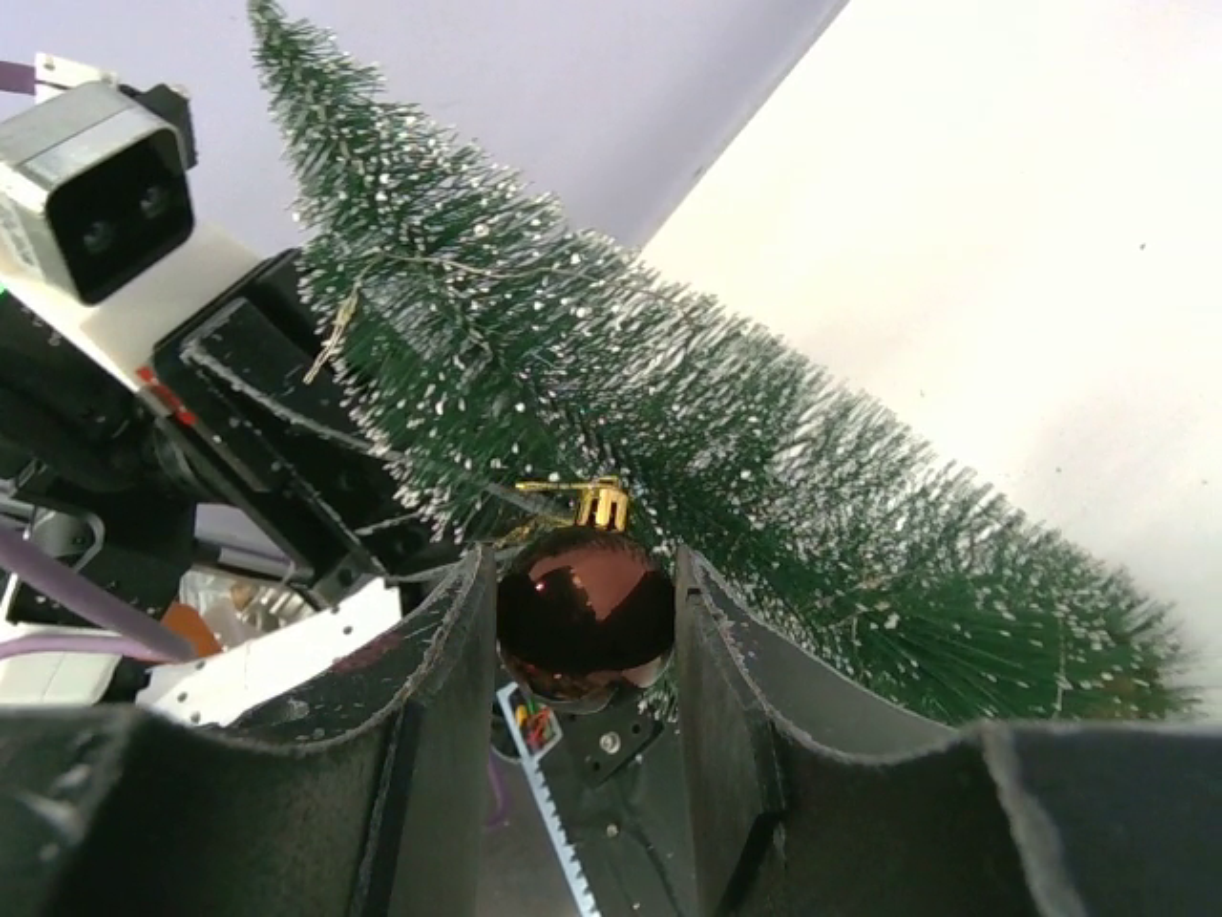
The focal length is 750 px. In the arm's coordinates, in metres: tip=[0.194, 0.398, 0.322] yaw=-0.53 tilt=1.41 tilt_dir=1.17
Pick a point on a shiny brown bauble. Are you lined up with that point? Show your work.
Shiny brown bauble: at (583, 597)
Spot straight below the gripper: (592, 566)
Gap right in the image: about 0.004 m
Gap up in the image: about -0.009 m
Image right, in the arm's axes = (cos(yaw), sin(yaw)) = (cos(-0.53), sin(-0.53)) = (0.863, -0.506)
Image up, in the arm's axes = (-sin(yaw), cos(yaw)) = (0.506, 0.863)
Move = gap right * image right + gap up * image up = 0.004 * (0.863, -0.506) + (-0.009) * (0.506, 0.863) = (-0.001, -0.010) m
Goal = tip + move = (0.194, 0.398) + (-0.001, -0.010) = (0.193, 0.388) m
Distance to move = sqrt((-0.001)^2 + (-0.010)^2) = 0.010 m
Lined up (within 0.02 m)? 0.010 < 0.02, so yes
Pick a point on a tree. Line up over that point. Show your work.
Tree: at (506, 348)
Spot straight below the gripper: (592, 566)
Gap right in the image: about -0.007 m
Gap up in the image: about 0.045 m
Image right, in the arm's axes = (cos(yaw), sin(yaw)) = (cos(-0.53), sin(-0.53)) = (0.863, -0.506)
Image up, in the arm's axes = (-sin(yaw), cos(yaw)) = (0.506, 0.863)
Move = gap right * image right + gap up * image up = -0.007 * (0.863, -0.506) + 0.045 * (0.506, 0.863) = (0.017, 0.042) m
Goal = tip + move = (0.194, 0.398) + (0.017, 0.042) = (0.211, 0.440) m
Distance to move = sqrt(0.017^2 + 0.042^2) = 0.045 m
Lined up before moving (within 0.02 m)? 0.045 >= 0.02, so no
